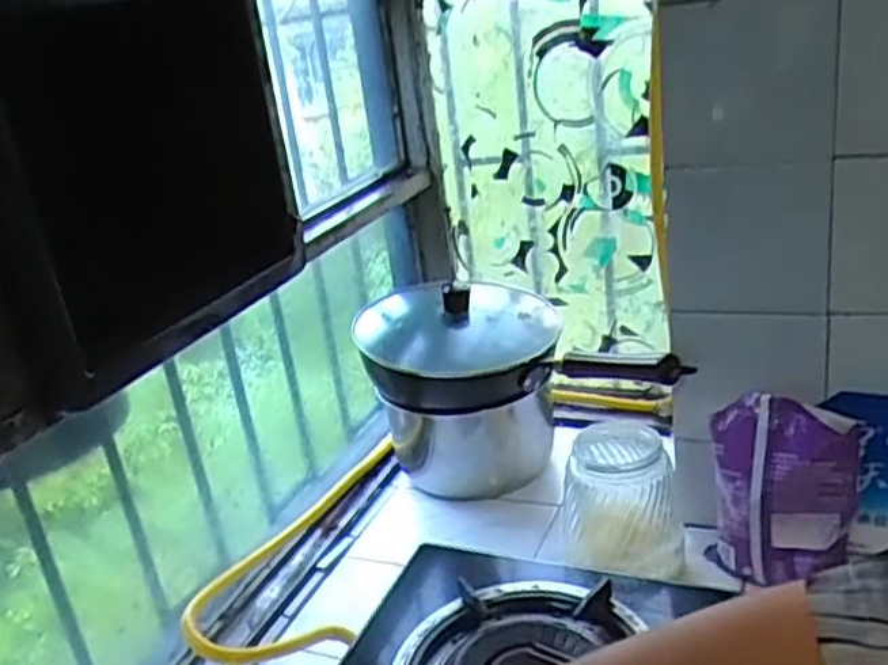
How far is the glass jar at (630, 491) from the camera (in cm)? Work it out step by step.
Opposite edges: (622, 420), (623, 574)
Physical span ≈ 16.0 cm
Apparent span = √((623 − 622)² + (574 − 420)²) = 154 px
Focal length ≈ 850 px
Depth = focal length × physical span / apparent span = 850 × 16.0 / 154 = 88.3 cm
